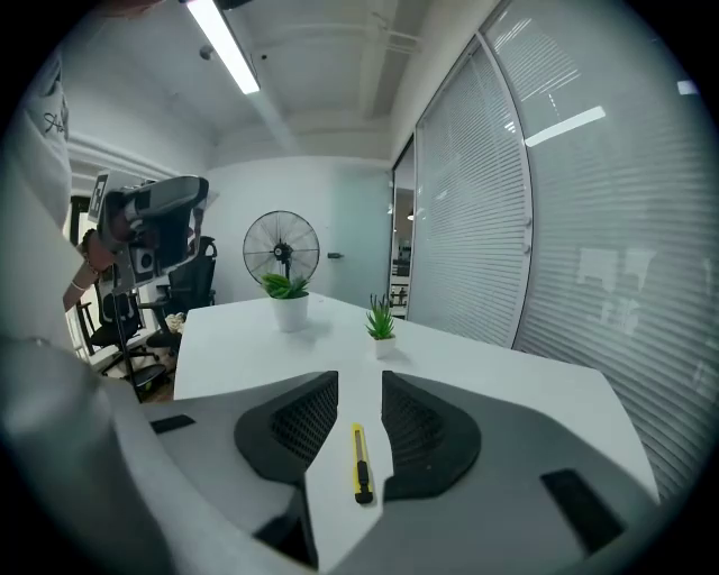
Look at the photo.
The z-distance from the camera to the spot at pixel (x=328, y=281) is 7.9 ft.
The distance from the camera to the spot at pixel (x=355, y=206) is 7.3 ft.
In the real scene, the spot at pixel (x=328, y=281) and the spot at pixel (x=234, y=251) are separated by 5.1 ft, point to point.
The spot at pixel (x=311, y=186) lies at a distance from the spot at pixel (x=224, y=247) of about 5.4 ft.
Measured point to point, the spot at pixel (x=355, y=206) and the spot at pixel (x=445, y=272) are 5.6 ft apart.
